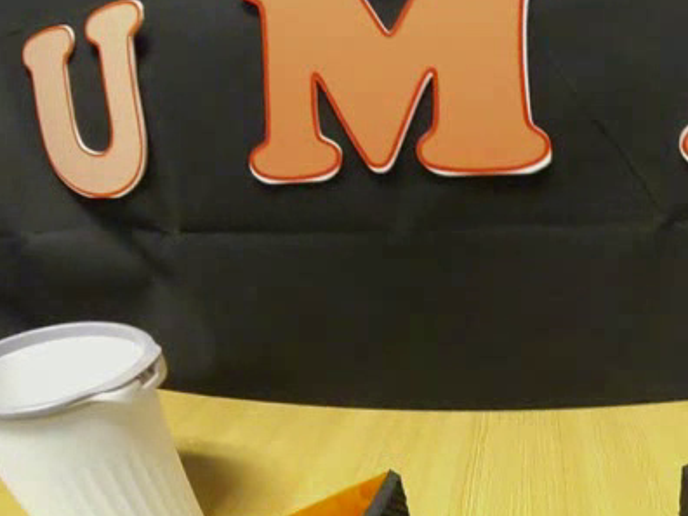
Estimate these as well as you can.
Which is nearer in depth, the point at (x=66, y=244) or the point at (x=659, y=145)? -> point at (x=659, y=145)
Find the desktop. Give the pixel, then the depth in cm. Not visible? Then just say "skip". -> (x=556, y=496), 52.0 centimetres
